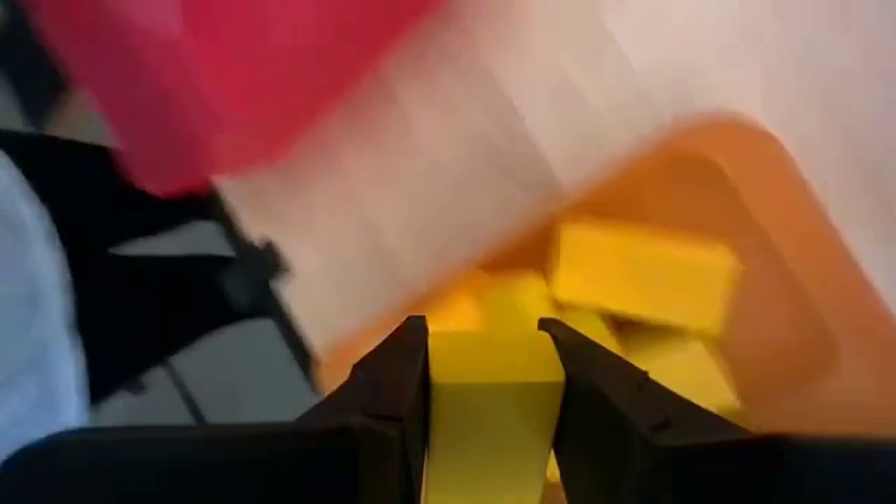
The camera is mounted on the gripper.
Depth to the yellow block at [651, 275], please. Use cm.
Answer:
It's 16.7 cm away.
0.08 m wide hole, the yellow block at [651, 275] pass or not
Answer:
yes
